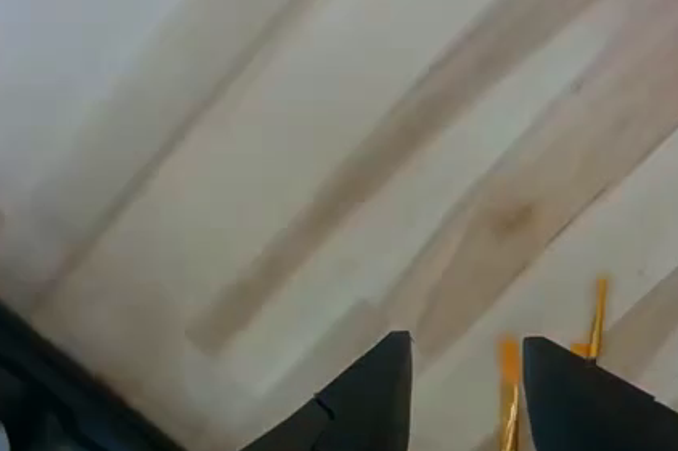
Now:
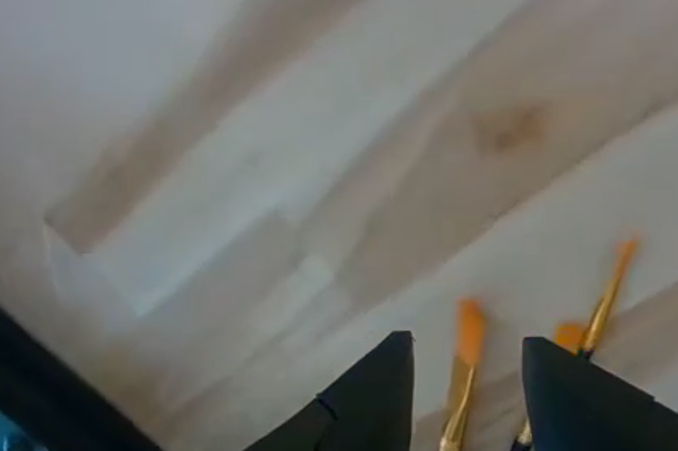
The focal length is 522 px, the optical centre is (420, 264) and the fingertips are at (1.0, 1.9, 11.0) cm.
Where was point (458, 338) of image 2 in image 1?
[502, 367]
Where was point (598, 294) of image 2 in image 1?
[591, 317]
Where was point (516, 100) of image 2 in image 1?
[515, 200]
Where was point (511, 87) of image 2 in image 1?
[511, 193]
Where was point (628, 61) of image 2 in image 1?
[579, 167]
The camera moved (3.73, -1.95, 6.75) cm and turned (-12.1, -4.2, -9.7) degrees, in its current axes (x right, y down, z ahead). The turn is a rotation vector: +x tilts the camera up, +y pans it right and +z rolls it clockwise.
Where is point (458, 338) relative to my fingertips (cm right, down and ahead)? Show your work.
In image 1: (502, 367)
Lens distortion: small
With the camera's turn undone = (502, 367) rotated by (12.1, 4.2, 9.7) degrees = (530, 272)
Parallax in x = 530 - 458 = 72 px
Pixels from centre = 530 - 420 = 110 px
Depth = (focal length * move right - pixels from centre * move ahead) / parallax = (522 * 3.73 - 110 * 6.75) / 72 = (1947.06 - 742.5) / 72 = 1204.56 / 72 = 16.7 cm
Right of the camera = (x - centre x) * depth / focal length = (458 - 420) * 16.7 / 522 = 1.2 cm
Down from the camera = (y - centre y) * depth / focal length = (338 - 264) * 16.7 / 522 = 2.4 cm
From the fingertips = (right, down, depth) - fingertips = (1.2, 2.4, 16.7) - (1.0, 1.9, 11.0) = (0.2, 0.5, 5.7) cm
Between the fingers? no
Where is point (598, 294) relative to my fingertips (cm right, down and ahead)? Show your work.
In image 1: (591, 317)
Lens distortion: small
With the camera's turn undone = (591, 317) rotated by (12.1, 4.2, 9.7) degrees = (631, 239)
Parallax in y = 239 - 294 = -55 px
Pixels from centre = 239 - 264 = -25 px
Depth = (focal length * move down - pixels from centre * move ahead) / parallax = (522 * (-1.95) - (-25) * 6.75) / (-55) = (-1017.9 - (-168.75)) / (-55) = -849.15 / (-55) = 15.4 cm
Right of the camera = (x - centre x) * depth / focal length = (598 - 420) * 15.4 / 522 = 5.3 cm
Down from the camera = (y - centre y) * depth / focal length = (294 - 264) * 15.4 / 522 = 0.9 cm
From the fingertips = (right, down, depth) - fingertips = (5.3, 0.9, 15.4) - (1.0, 1.9, 11.0) = (4.3, -1.0, 4.4) cm
Between the fingers? no
